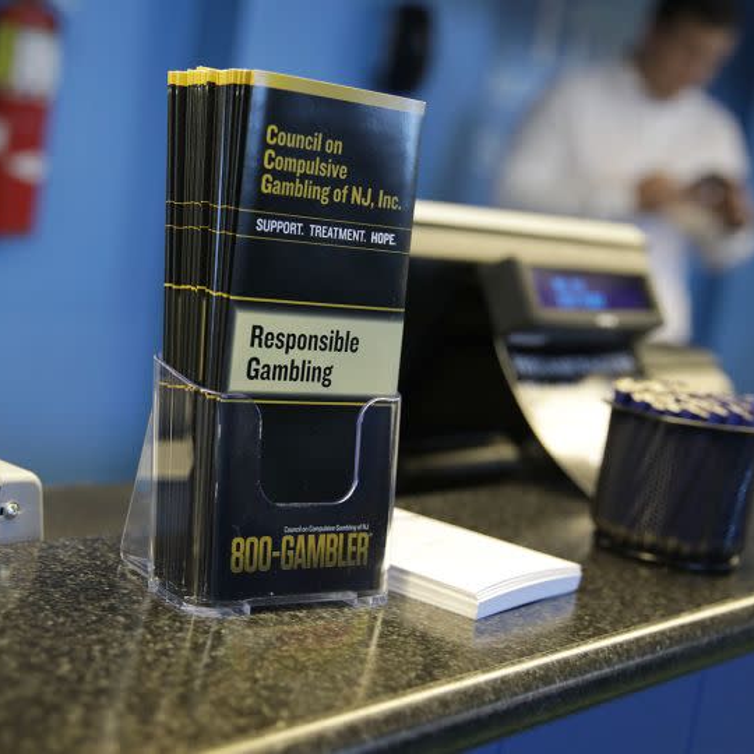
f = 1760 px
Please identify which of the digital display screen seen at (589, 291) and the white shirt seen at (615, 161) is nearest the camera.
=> digital display screen
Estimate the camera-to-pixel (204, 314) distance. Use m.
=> 1.09
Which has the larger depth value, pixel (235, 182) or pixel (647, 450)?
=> pixel (647, 450)
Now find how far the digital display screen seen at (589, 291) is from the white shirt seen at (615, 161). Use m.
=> 1.79
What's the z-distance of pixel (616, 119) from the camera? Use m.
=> 3.41
